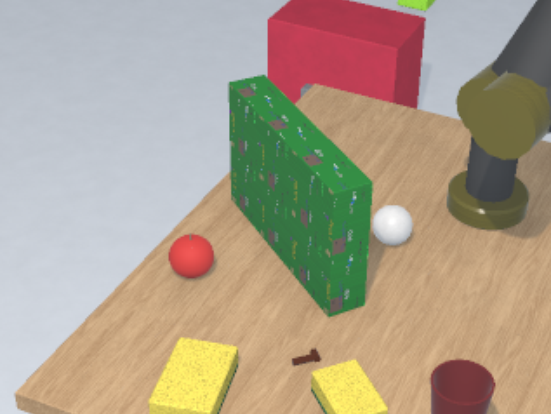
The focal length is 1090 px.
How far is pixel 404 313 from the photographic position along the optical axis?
142.3 centimetres

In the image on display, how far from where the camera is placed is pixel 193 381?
4.184ft

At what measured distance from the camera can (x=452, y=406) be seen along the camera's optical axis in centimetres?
115.4

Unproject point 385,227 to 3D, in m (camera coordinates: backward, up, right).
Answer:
(-1.512, -0.028, 0.152)

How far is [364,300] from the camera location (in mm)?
1430

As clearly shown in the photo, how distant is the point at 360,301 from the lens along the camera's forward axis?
4.687ft

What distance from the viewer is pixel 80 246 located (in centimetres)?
274.8

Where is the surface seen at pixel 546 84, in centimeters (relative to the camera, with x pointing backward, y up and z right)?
(-128.7, 14.7, 32.3)

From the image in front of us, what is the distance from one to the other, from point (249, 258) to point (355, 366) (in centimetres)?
28.5

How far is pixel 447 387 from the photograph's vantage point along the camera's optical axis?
121.8 cm

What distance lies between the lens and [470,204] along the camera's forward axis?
156.9cm

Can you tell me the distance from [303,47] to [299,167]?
1623mm

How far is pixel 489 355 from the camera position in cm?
135.7

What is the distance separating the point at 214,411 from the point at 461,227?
0.515 m

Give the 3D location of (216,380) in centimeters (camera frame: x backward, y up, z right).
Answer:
(-127.8, -20.0, -6.8)
